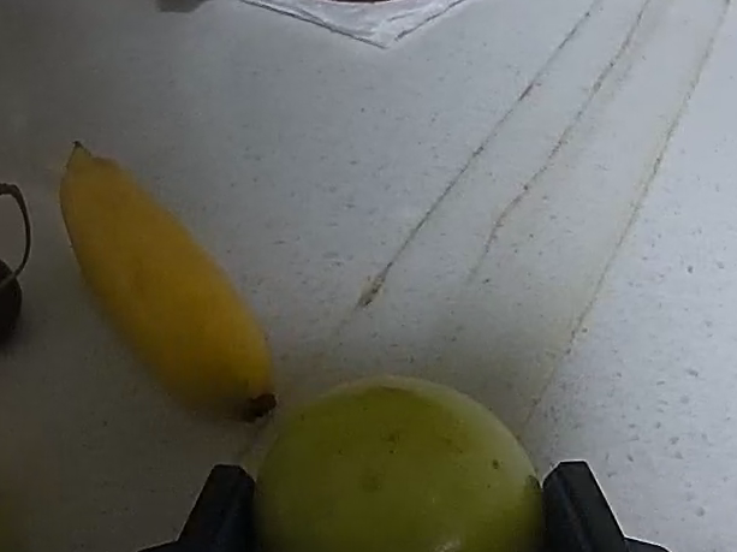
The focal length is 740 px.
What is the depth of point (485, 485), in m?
0.101
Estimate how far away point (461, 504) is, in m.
0.099
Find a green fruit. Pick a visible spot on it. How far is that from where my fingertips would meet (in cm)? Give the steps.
Where the fingertips would meet: pixel (404, 489), depth: about 12.9 cm
Green fruit: pixel (397, 503), depth: about 9.8 cm
Forward = object depth - fingertip depth = 9.8 - 12.9 = -3.1 cm
Right of the fingertips: about -0.1 cm
Down from the fingertips: about -0.7 cm
Total distance = sqrt(forward^2 + right^2 + down^2) = sqrt((-3.1)^2 + (-0.1)^2 + (-0.7)^2) = 3.2 cm
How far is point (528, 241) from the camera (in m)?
0.191
